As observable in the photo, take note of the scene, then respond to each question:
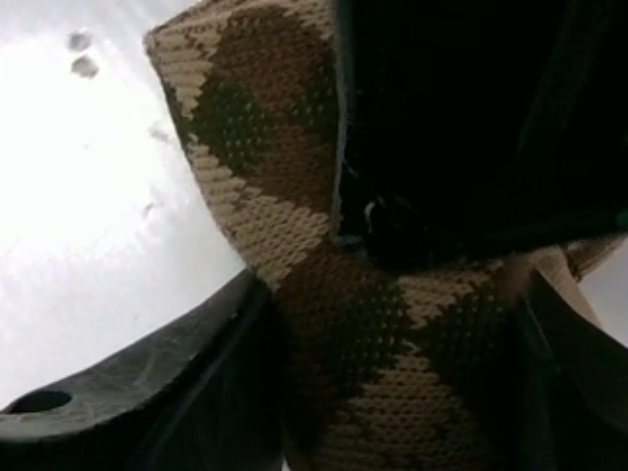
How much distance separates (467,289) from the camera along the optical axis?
10.4 centimetres

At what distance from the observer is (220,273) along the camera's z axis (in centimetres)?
15.8

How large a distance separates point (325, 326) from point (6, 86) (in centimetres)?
8.5

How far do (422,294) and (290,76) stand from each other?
0.114 feet

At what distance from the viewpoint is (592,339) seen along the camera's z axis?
0.094 meters

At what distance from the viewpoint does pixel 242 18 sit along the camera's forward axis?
0.346ft

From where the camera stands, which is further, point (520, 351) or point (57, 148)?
point (57, 148)

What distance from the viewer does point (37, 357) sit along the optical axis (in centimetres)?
16.0

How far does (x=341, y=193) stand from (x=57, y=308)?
8.1cm

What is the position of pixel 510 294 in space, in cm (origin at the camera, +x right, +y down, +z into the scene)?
(2.8, 0.8, 10.7)

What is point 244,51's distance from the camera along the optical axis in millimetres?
106

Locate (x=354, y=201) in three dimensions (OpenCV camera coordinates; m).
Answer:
(0.005, -0.004, 0.099)

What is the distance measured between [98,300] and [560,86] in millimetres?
112

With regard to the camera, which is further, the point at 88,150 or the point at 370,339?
the point at 88,150

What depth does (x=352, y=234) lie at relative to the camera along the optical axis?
104mm

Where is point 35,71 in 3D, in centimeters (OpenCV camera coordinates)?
(-5.3, -3.2, 15.3)

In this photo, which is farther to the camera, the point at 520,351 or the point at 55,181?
the point at 55,181

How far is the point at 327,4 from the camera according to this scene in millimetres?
101

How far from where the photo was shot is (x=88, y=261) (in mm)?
158

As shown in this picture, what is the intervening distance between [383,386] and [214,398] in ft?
0.106

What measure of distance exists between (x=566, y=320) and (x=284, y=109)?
1.87 inches
